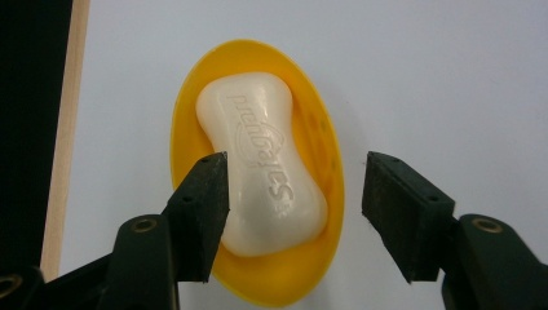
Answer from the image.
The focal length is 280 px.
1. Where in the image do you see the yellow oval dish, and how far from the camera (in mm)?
(326, 151), 142 millimetres
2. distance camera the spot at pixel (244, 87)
137 millimetres
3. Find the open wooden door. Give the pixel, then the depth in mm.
open wooden door not visible
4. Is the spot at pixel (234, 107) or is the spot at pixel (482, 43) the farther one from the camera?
the spot at pixel (482, 43)
